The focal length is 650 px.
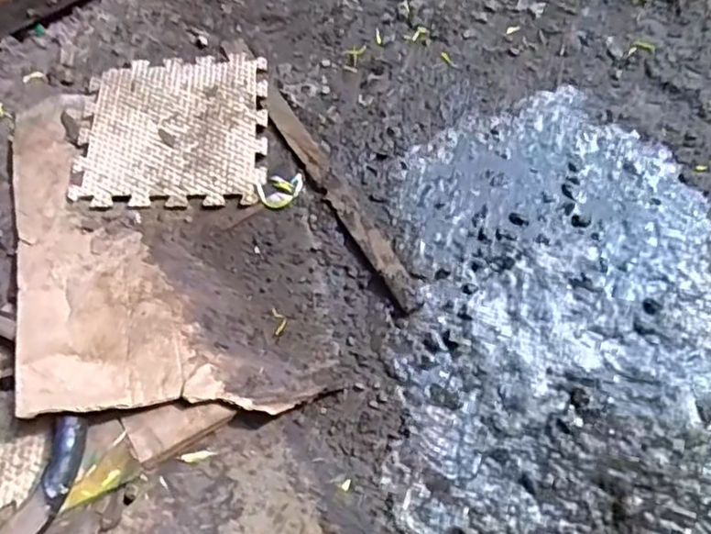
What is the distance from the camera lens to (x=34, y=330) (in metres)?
0.920

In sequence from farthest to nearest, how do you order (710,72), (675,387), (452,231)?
(710,72), (452,231), (675,387)

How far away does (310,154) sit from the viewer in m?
1.111

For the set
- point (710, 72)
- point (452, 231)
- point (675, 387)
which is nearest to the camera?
point (675, 387)

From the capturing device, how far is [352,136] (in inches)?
44.93

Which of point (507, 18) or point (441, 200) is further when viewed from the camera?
point (507, 18)

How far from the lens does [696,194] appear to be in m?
1.068

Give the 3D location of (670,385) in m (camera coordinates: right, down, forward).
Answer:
(0.447, 0.168, 0.927)

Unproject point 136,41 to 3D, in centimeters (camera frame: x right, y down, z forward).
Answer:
(-42.0, -43.2, 125.6)

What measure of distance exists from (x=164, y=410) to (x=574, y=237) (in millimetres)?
672

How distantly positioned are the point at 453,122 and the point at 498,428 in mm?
531

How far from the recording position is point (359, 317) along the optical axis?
3.243 ft

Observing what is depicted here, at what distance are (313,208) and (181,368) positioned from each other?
331 mm

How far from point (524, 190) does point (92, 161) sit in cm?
72.3

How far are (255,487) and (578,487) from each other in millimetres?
442

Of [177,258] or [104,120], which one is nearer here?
[177,258]

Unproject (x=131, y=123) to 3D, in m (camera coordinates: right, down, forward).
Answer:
(-0.390, -0.250, 1.139)

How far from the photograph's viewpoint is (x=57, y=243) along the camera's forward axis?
102.4cm

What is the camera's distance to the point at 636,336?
3.164ft

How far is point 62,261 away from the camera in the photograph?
1.001 m

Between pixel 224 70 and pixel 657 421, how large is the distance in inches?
36.39

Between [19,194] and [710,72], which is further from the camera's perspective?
[710,72]

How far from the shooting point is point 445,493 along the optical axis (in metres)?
0.885
